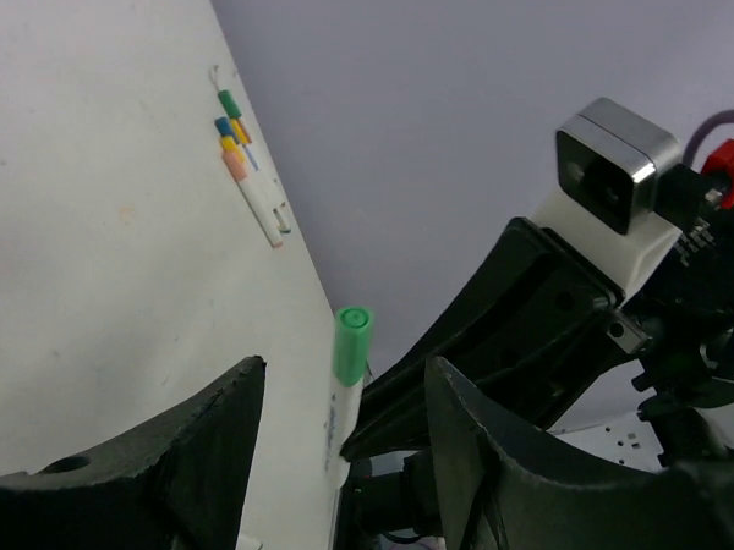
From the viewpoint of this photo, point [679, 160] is 6.7 inches away.
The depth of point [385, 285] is 29.7 inches.
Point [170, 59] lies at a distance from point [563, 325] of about 16.0 inches.
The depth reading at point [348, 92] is 25.3 inches.
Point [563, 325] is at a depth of 7.6 inches.
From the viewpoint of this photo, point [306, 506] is 17.6 inches away.
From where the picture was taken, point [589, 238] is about 8.0 inches away.
